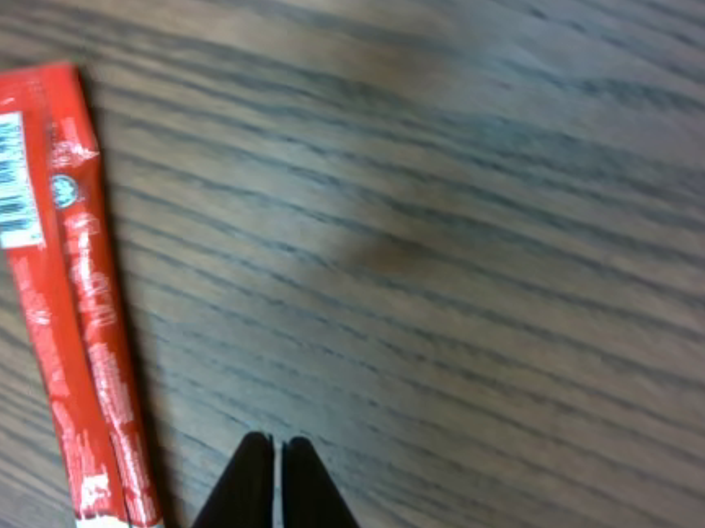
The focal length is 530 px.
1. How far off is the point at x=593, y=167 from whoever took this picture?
12.4 cm
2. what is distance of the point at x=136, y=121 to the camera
12.6 cm
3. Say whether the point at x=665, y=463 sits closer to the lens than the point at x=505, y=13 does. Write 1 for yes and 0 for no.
0
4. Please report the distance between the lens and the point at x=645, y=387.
13.5 cm
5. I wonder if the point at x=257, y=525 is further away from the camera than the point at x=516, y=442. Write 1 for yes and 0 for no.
0
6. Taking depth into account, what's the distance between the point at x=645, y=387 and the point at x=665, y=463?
2.1 cm
